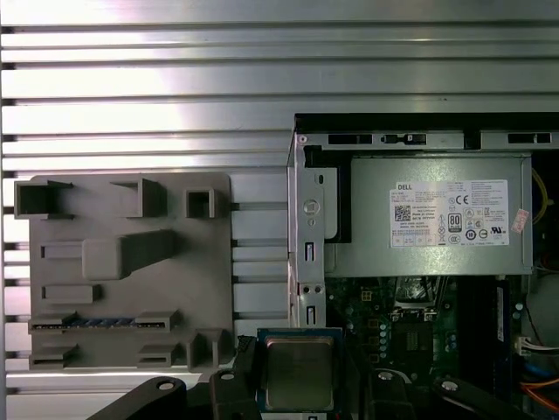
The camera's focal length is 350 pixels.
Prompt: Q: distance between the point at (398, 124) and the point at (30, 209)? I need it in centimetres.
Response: 35cm

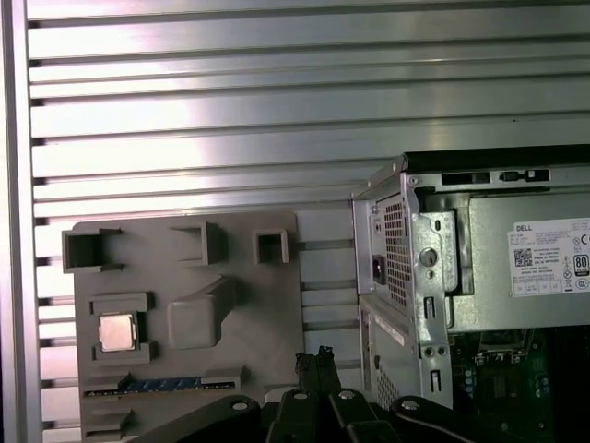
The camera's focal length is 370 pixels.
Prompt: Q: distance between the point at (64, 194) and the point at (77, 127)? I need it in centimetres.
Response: 7cm

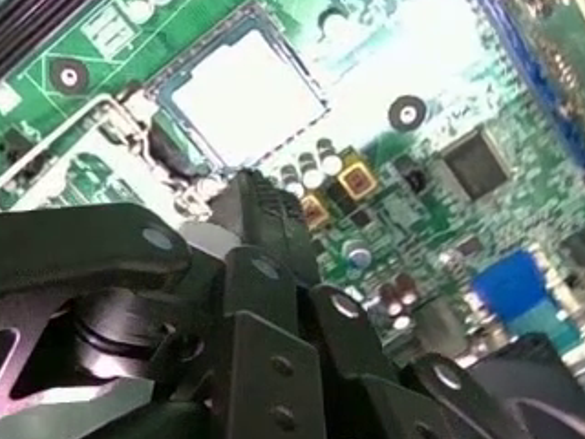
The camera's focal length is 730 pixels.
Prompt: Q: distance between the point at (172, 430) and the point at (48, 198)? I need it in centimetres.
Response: 17cm

